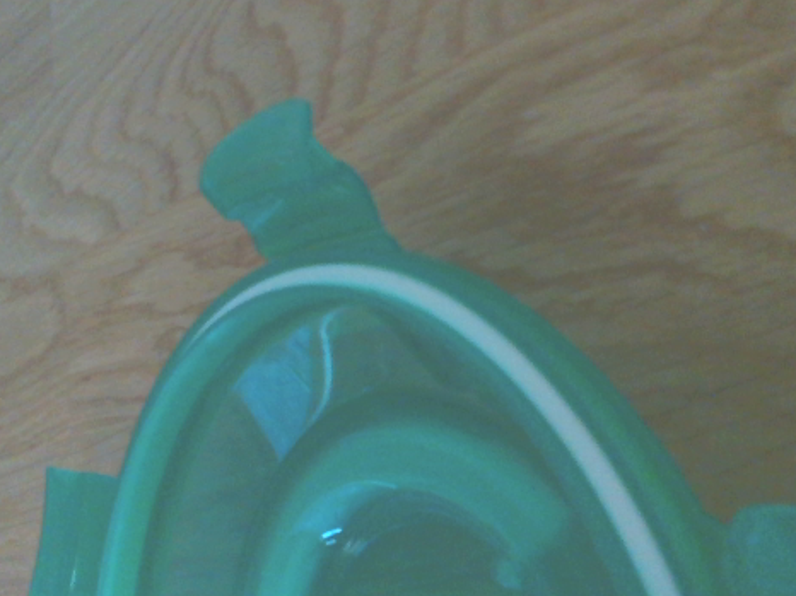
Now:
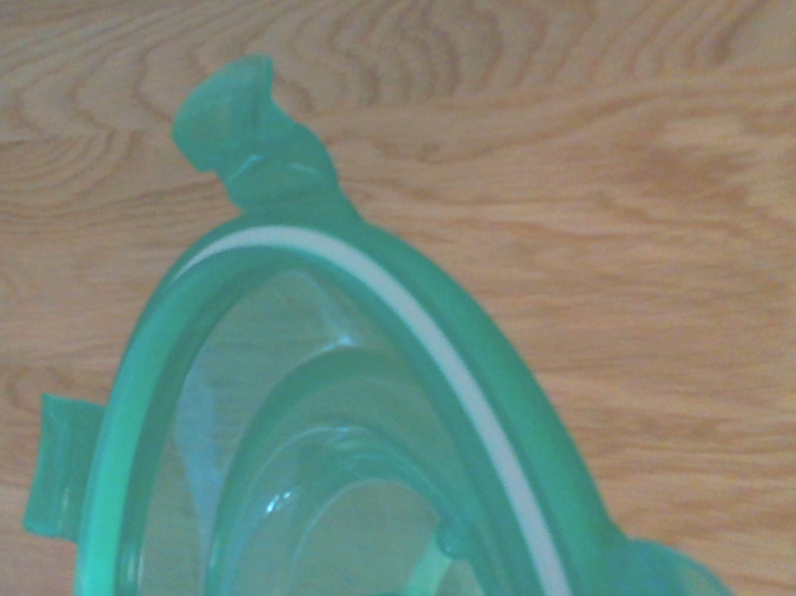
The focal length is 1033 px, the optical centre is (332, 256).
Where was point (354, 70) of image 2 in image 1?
[152, 160]
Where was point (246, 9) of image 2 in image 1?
[45, 117]
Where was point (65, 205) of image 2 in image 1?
out of view
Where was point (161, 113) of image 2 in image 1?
out of view
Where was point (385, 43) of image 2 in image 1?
[174, 111]
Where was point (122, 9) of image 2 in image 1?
out of view
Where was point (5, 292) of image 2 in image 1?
out of view
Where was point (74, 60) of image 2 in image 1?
out of view
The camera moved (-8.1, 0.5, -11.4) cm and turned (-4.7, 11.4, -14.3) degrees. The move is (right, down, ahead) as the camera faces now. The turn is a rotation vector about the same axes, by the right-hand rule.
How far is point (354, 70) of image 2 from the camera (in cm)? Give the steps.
In image 1: (152, 160)
Lens distortion: small
With the camera's turn undone = (152, 160) rotated by (4.7, -11.4, 14.3) degrees = (-29, -5)
Parallax in x = -29 − 354 = -383 px
Pixels from centre = -29 − 332 = -361 px
Depth = (focal length × move right − pixels from centre × move ahead) ÷ parallax = (1033 × (-8.1) − (-361) × (-11.4)) ÷ (-383) = (-8367.3 − 4115.4) ÷ (-383) = -12482.7 ÷ (-383) = 32.6 cm
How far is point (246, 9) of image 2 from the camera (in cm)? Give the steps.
In image 1: (45, 117)
Lens distortion: small
With the camera's turn undone = (45, 117) rotated by (4.7, -11.4, 14.3) degrees = (-138, -85)
Parallax in x = -138 − 246 = -384 px
Pixels from centre = -138 − 332 = -470 px
Depth = (focal length × move right − pixels from centre × move ahead) ÷ parallax = (1033 × (-8.1) − (-470) × (-11.4)) ÷ (-384) = (-8367.3 − 5358) ÷ (-384) = -13725.3 ÷ (-384) = 35.7 cm
